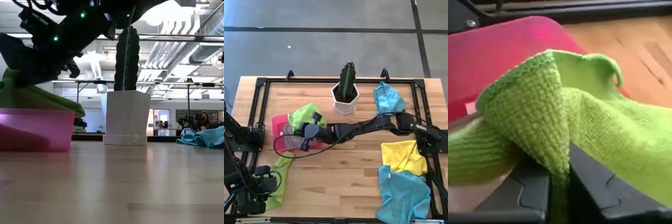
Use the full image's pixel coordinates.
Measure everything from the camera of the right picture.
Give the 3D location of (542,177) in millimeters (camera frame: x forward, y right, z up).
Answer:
(75, -5, -16)

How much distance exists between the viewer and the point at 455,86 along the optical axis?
0.777ft

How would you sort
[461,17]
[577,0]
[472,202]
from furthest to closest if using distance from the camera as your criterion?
[577,0] > [461,17] > [472,202]

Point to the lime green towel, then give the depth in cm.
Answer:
(539, 139), 8.5 cm

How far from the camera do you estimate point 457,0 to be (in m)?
0.283

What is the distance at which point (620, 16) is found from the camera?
0.417m

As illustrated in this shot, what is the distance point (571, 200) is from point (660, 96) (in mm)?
284

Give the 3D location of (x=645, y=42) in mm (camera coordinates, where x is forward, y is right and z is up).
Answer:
(403, 112, 94)

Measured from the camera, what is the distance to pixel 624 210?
6.1 cm

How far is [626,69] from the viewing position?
356 mm

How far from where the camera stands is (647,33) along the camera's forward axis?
1.363 feet

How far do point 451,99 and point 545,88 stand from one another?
0.573ft

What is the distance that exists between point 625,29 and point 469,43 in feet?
0.828

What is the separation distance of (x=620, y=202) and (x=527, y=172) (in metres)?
0.025

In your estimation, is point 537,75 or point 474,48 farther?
point 474,48

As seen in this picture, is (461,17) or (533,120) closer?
(533,120)

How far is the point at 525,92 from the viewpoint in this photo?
8.8 centimetres

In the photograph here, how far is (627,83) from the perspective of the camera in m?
0.338
